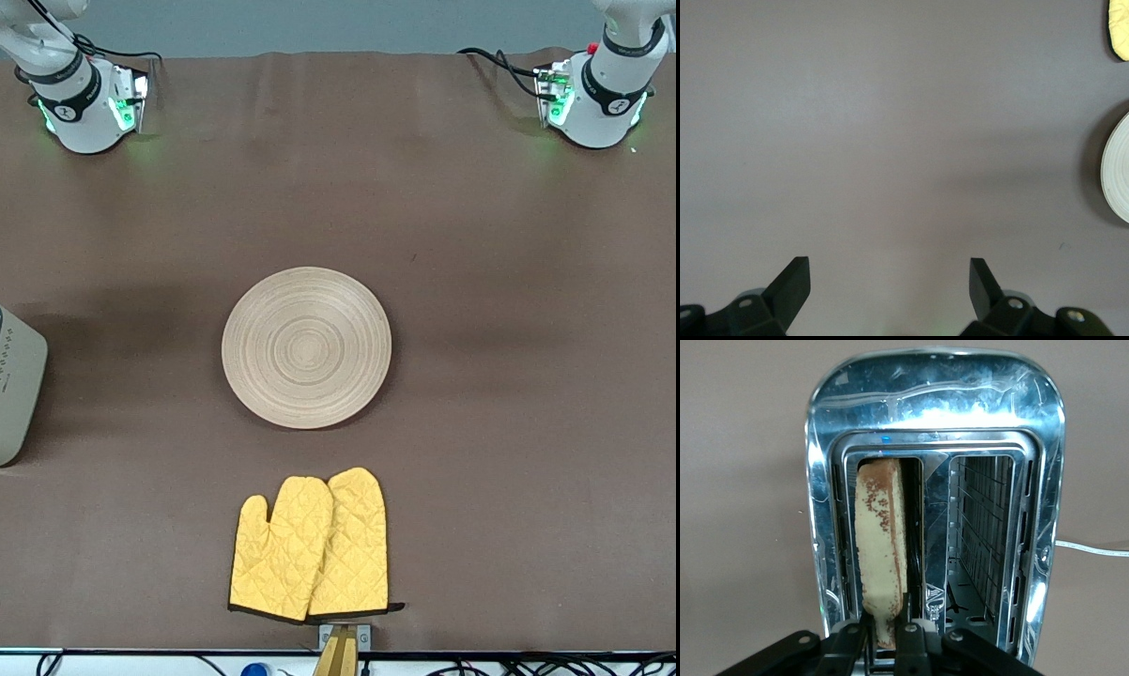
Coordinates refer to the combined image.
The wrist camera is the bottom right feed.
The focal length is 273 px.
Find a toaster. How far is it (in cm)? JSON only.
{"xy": [937, 508], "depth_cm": 15.9}
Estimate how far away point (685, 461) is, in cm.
32.1
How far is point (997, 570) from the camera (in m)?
0.188
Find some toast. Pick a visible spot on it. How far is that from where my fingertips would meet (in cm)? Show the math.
Where the fingertips would meet: pixel (887, 607), depth ≈ 16.4 cm
Toast: pixel (882, 556), depth ≈ 12.9 cm
Forward = object depth − fingertip depth = 12.9 − 16.4 = -3.5 cm
Right of the fingertips ≈ 0.0 cm
Down from the fingertips ≈ -3.7 cm
Distance = √(forward² + right² + down²) = √((-3.5)² + 0.0² + (-3.7)²) = 5.1 cm
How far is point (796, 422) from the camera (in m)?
0.314
